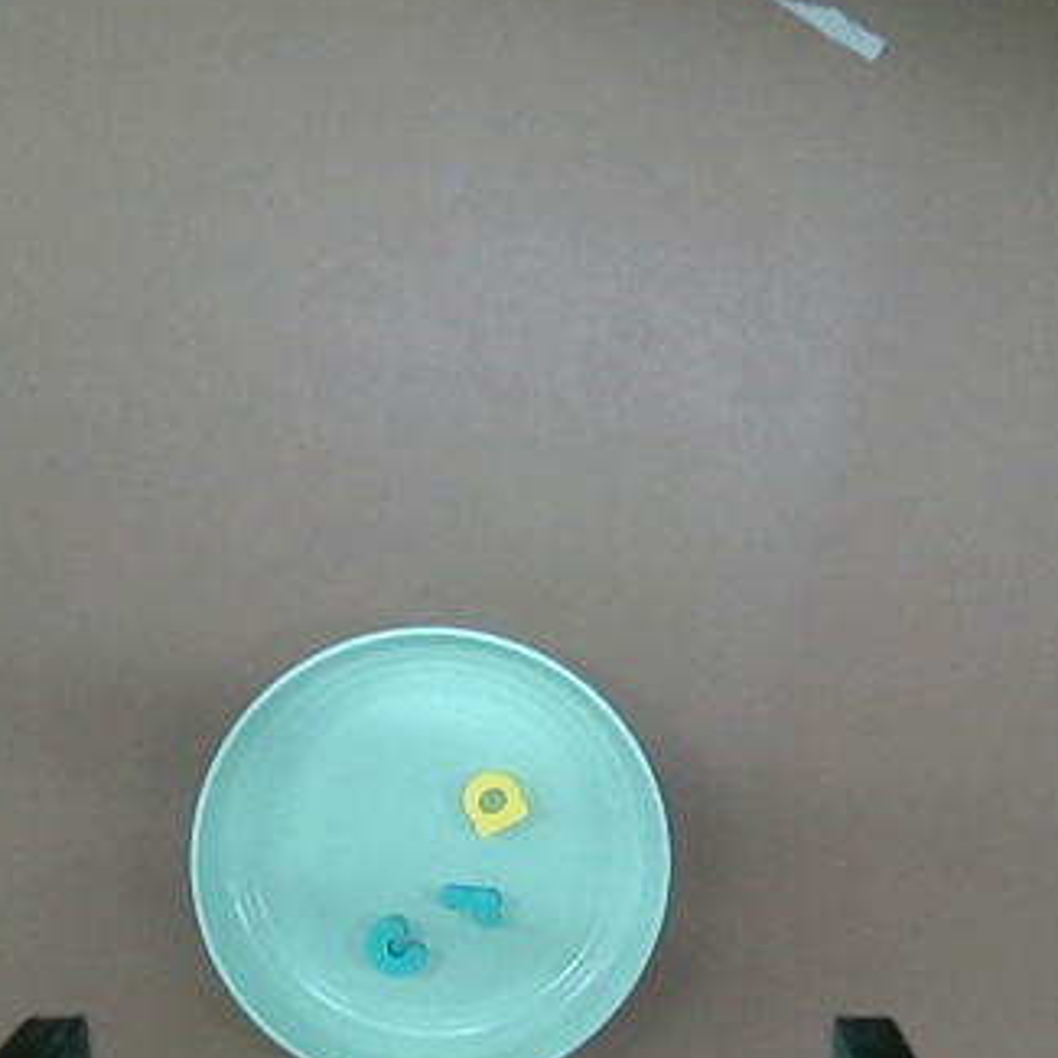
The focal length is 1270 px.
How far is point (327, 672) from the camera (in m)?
0.522
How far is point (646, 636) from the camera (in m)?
0.542
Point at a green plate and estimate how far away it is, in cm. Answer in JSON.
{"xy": [333, 831], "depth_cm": 53.9}
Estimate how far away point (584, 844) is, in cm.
54.1
